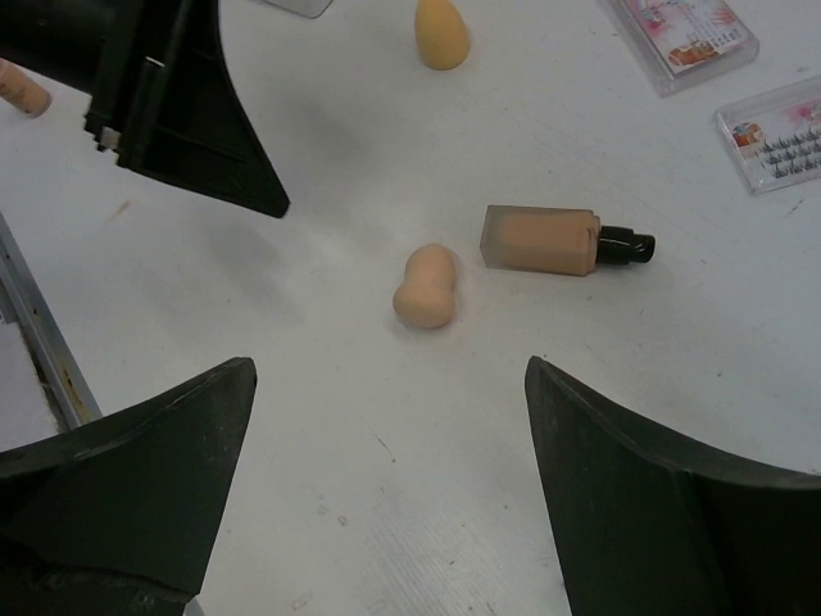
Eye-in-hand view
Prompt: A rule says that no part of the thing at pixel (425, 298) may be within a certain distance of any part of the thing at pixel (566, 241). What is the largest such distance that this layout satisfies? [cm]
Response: 1.8 cm

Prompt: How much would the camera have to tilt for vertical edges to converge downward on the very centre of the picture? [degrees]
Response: 27°

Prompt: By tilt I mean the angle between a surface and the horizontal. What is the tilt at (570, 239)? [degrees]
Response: 4°

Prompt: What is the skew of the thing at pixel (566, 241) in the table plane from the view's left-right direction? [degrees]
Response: 15°

